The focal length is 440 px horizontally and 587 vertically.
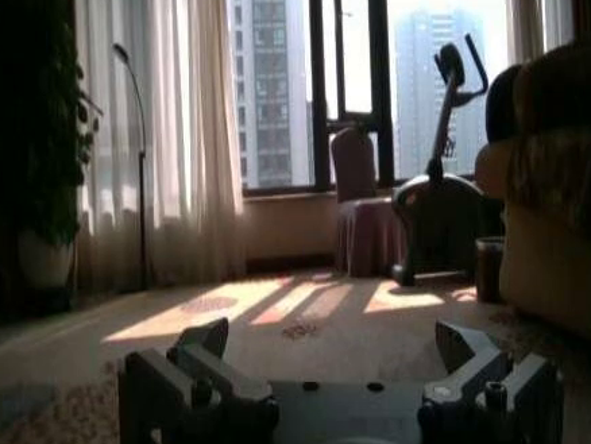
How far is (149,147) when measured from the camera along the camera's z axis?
11.295 ft

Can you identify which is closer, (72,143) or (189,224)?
(72,143)

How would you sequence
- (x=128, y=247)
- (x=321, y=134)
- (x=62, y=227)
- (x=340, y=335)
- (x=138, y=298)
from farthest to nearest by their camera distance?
(x=321, y=134), (x=128, y=247), (x=138, y=298), (x=62, y=227), (x=340, y=335)

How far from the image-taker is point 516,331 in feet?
6.195

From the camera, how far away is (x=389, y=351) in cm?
181.1

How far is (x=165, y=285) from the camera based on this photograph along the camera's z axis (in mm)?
3423

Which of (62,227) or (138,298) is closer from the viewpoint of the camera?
(62,227)

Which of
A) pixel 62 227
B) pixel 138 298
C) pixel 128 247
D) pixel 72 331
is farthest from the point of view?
pixel 128 247

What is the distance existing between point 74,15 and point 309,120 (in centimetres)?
193.4

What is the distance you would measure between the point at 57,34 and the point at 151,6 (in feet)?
2.989

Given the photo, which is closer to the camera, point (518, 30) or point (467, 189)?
point (467, 189)

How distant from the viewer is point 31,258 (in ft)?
8.932

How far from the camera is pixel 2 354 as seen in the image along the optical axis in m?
2.159

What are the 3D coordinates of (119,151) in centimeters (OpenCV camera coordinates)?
(-136.2, -41.4, 342.7)

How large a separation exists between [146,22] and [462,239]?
2.691 meters

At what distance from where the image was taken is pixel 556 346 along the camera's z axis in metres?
1.708

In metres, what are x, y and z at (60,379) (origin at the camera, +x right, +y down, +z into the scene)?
(-0.927, 0.464, 1.786)

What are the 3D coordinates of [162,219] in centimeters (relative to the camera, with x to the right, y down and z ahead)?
(-102.9, -2.2, 345.1)

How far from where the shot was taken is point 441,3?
12.758ft

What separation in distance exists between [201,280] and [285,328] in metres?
1.429

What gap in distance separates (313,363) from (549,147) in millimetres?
1078

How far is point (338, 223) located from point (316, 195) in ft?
0.871

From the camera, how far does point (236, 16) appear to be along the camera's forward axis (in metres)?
3.688
